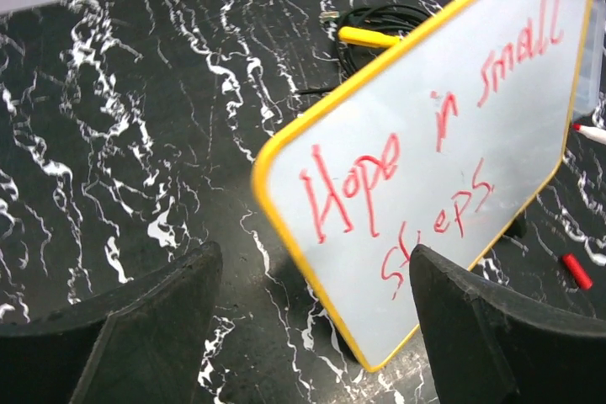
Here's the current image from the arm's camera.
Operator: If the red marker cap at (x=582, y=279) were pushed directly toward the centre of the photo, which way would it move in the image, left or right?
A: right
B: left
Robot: B
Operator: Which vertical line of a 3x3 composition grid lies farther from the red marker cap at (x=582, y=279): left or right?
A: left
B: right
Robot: A
